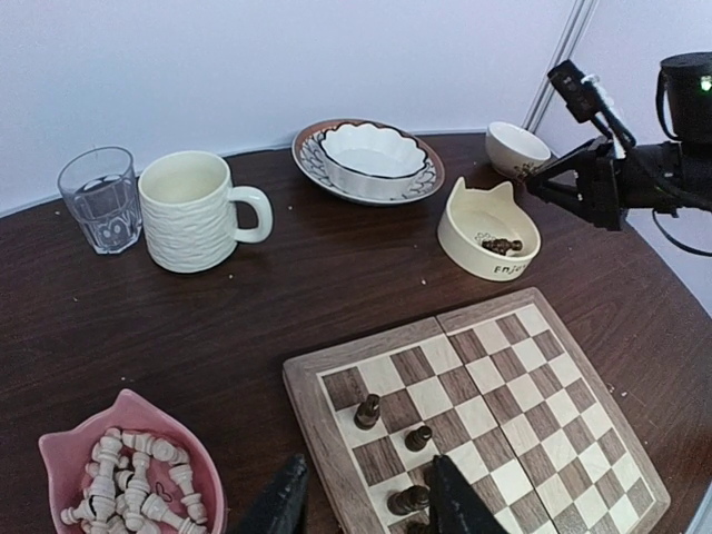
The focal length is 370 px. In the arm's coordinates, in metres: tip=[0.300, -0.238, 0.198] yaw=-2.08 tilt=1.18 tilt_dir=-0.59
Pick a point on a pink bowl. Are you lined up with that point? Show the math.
Pink bowl: pixel (65, 451)
Where the gripper would land if lowered vertically: (320, 525)
Gap right in the image ≈ -0.182 m
Gap up in the image ≈ 0.010 m
Image right, in the arm's axes = (cos(yaw), sin(yaw)) = (cos(-2.08), sin(-2.08)) = (-0.487, -0.873)
Image up, in the arm's axes = (-sin(yaw), cos(yaw)) = (0.873, -0.487)
Move = gap right * image right + gap up * image up = -0.182 * (-0.487, -0.873) + 0.010 * (0.873, -0.487) = (0.097, 0.154) m
Target = tip + move = (0.300, -0.238) + (0.097, 0.154) = (0.397, -0.084) m
Length of the move = sqrt(0.097^2 + 0.154^2) = 0.182 m
Lined up (within 0.02 m)? 0.182 >= 0.02, so no
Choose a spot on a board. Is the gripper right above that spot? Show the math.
Board: pixel (493, 373)
Where the gripper would land if lowered vertically: (320, 525)
Gap right in the image ≈ 0.141 m
Gap up in the image ≈ 0.125 m
Image right, in the arm's axes = (cos(yaw), sin(yaw)) = (cos(-2.08), sin(-2.08)) = (-0.487, -0.873)
Image up, in the arm's axes = (-sin(yaw), cos(yaw)) = (0.873, -0.487)
Move = gap right * image right + gap up * image up = 0.141 * (-0.487, -0.873) + 0.125 * (0.873, -0.487) = (0.040, -0.184) m
Target = tip + move = (0.300, -0.238) + (0.040, -0.184) = (0.340, -0.422) m
Length of the move = sqrt(0.040^2 + (-0.184)^2) = 0.188 m
Lined up (within 0.02 m)? 0.188 >= 0.02, so no
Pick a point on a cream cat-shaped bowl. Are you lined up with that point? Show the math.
Cream cat-shaped bowl: pixel (478, 216)
Where the gripper would land if lowered vertically: (320, 525)
Gap right in the image ≈ 0.178 m
Gap up in the image ≈ 0.362 m
Image right, in the arm's axes = (cos(yaw), sin(yaw)) = (cos(-2.08), sin(-2.08)) = (-0.487, -0.873)
Image up, in the arm's axes = (-sin(yaw), cos(yaw)) = (0.873, -0.487)
Move = gap right * image right + gap up * image up = 0.178 * (-0.487, -0.873) + 0.362 * (0.873, -0.487) = (0.229, -0.332) m
Target = tip + move = (0.300, -0.238) + (0.229, -0.332) = (0.529, -0.570) m
Length of the move = sqrt(0.229^2 + (-0.332)^2) = 0.403 m
Lined up (within 0.02 m)? 0.403 >= 0.02, so no
